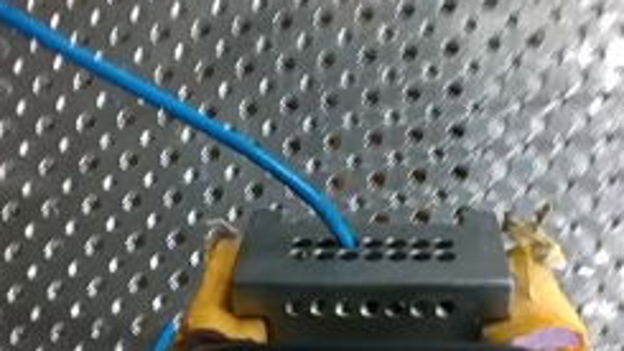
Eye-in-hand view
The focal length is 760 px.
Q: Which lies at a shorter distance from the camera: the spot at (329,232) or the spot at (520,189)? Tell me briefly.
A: The spot at (329,232).
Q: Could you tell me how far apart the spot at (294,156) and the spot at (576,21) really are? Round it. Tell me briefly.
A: roughly 15 cm
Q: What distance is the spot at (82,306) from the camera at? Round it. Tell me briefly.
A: Roughly 38 cm.
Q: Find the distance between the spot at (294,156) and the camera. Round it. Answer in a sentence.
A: The spot at (294,156) sits about 37 cm away.
